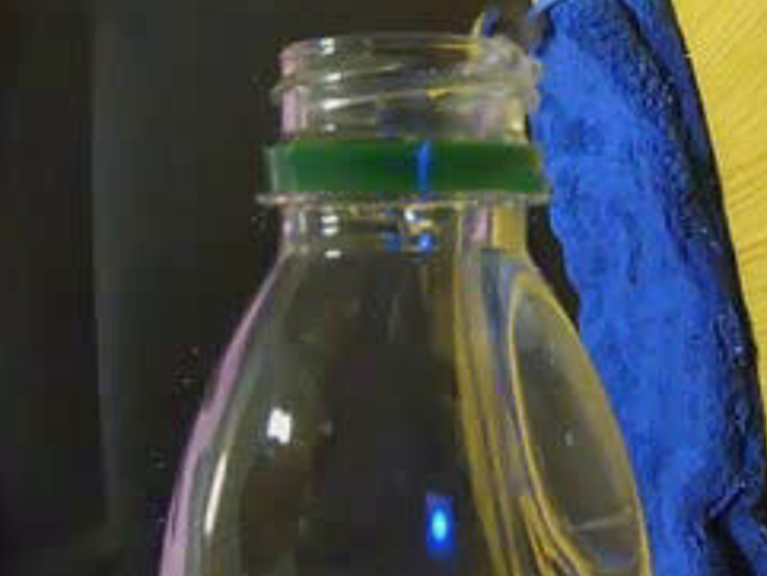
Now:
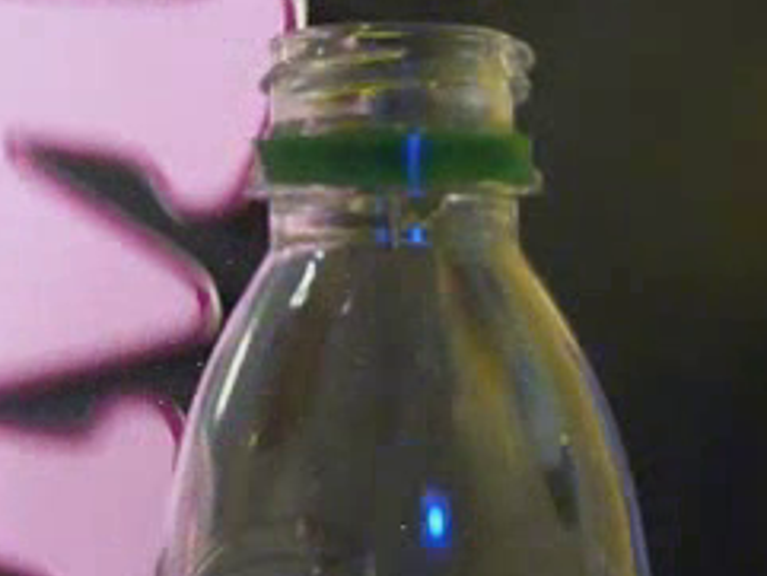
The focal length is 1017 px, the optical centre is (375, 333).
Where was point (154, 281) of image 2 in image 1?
out of view
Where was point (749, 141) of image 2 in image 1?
[371, 27]
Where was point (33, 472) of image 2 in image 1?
out of view
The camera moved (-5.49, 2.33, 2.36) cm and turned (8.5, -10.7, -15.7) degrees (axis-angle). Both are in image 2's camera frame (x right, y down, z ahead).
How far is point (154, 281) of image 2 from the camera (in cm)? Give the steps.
In image 1: out of view, so can't triangulate
Estimated depth ~ 42.1 cm
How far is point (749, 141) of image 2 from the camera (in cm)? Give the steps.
In image 1: (371, 27)
Lens distortion: too large to triangulate
Estimated depth ~ 44.7 cm
